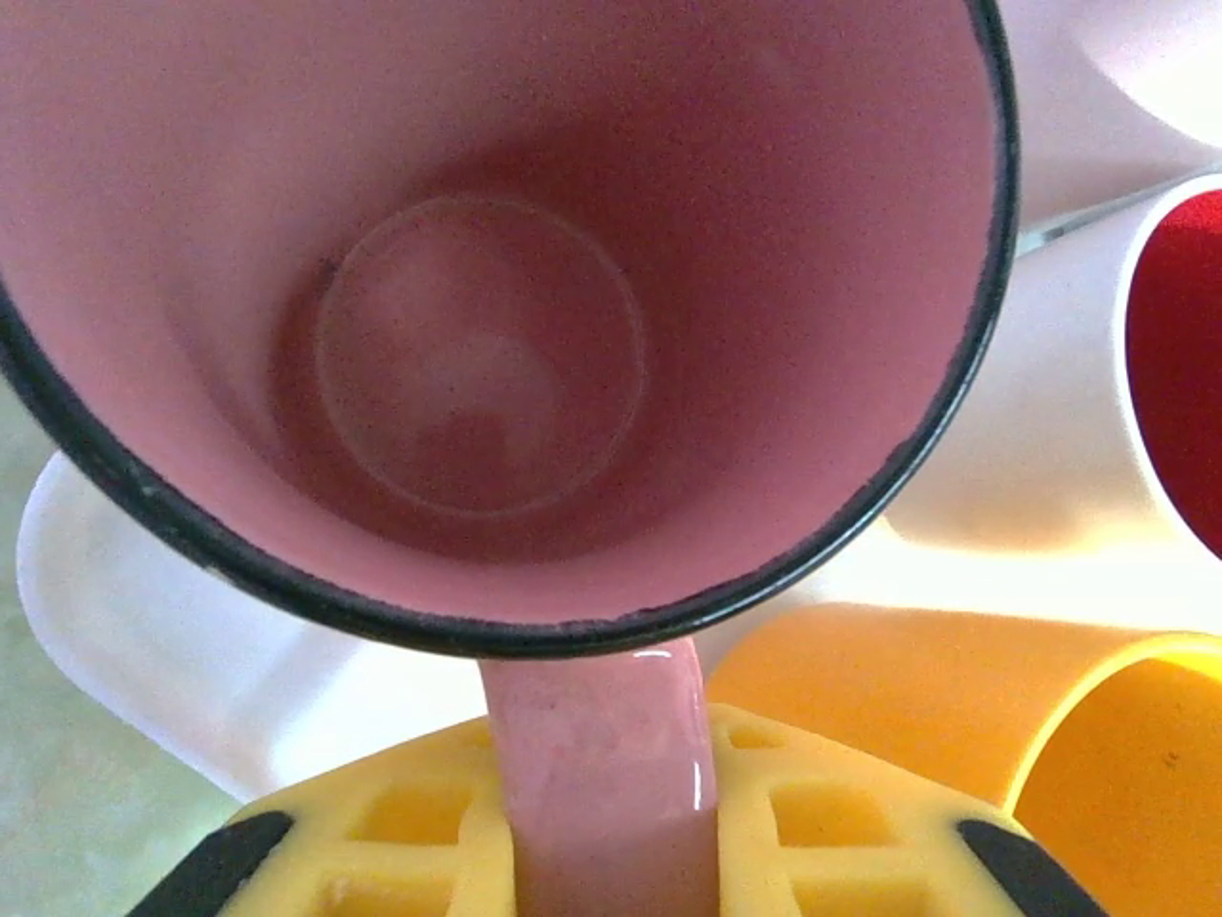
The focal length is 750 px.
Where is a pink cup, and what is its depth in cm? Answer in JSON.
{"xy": [480, 344], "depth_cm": 14.0}
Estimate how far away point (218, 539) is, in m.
0.05
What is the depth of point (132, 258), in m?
0.07
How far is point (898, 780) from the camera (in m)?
0.07
